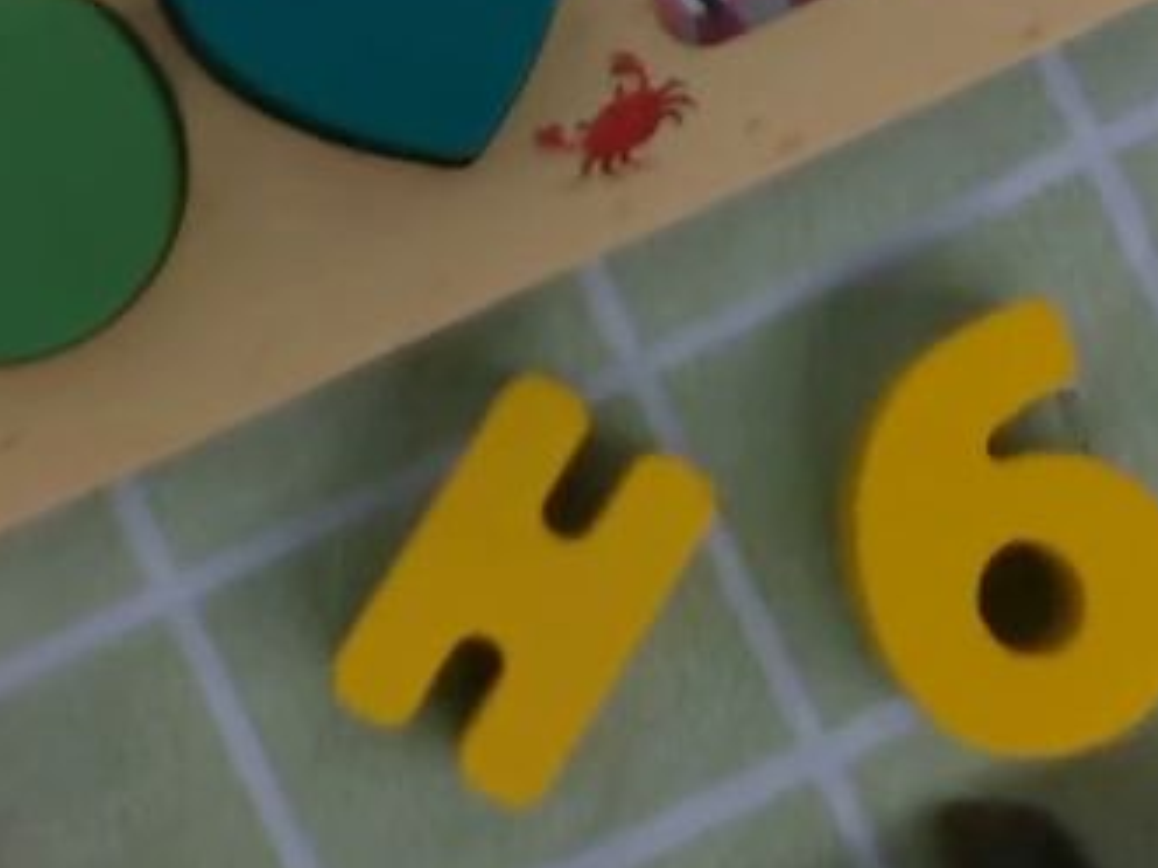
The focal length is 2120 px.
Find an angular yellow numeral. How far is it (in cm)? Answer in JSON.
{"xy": [526, 582], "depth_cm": 18.2}
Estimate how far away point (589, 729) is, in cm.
19.2
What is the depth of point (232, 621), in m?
0.191
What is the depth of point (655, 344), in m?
0.194
